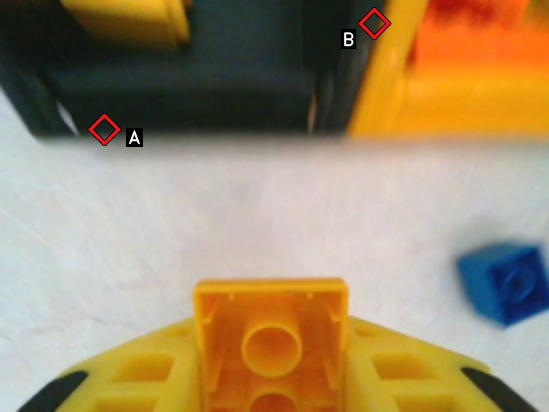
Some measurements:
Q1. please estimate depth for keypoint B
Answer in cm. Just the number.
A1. 10.1

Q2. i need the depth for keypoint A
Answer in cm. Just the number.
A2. 12.2

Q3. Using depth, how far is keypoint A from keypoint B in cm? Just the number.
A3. 9.8

